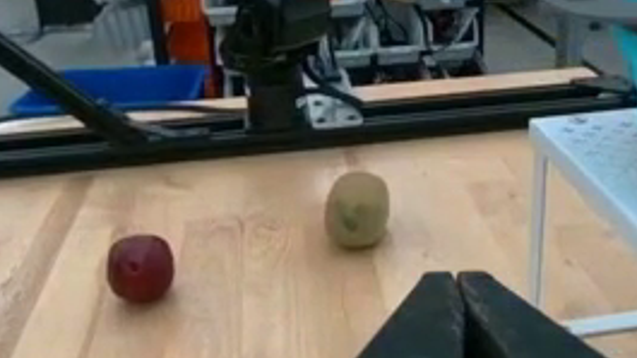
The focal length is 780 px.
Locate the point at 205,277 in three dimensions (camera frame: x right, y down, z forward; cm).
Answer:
(-7.9, 7.0, 56.0)

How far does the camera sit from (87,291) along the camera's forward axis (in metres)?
0.56

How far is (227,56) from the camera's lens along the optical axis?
0.75m

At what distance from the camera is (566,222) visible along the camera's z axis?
0.59m

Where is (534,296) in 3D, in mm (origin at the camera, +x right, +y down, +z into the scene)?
(128, 69, 448)

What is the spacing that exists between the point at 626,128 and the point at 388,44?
212.3 cm

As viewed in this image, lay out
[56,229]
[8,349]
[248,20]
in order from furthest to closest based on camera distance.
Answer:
[248,20], [56,229], [8,349]

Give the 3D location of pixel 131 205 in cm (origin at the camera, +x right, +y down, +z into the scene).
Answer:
(-16.0, 2.2, 68.2)

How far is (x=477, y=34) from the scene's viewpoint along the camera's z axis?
246.8 centimetres

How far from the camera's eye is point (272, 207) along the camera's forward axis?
2.145ft

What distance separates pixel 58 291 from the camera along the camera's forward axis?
0.56 metres

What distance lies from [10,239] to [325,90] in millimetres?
330

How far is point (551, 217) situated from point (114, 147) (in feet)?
1.37

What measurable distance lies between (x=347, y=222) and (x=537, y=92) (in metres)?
0.35

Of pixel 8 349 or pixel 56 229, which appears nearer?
pixel 8 349

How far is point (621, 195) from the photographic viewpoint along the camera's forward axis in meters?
0.32

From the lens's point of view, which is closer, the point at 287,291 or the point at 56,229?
the point at 287,291

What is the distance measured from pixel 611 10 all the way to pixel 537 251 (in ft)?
0.59

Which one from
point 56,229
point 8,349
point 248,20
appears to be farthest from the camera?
point 248,20

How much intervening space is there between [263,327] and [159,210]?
207mm

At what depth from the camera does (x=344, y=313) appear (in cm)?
50.3

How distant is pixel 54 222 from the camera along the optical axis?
66.4 centimetres
